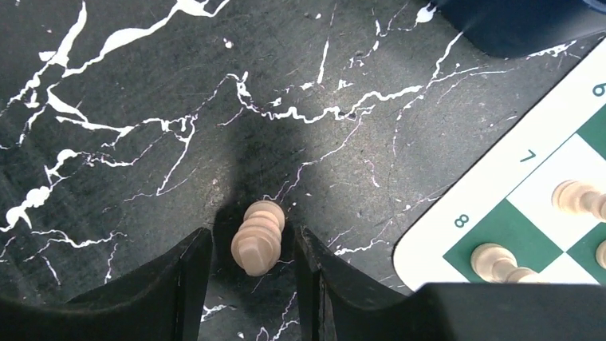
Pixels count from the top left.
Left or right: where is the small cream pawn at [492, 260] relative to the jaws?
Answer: right
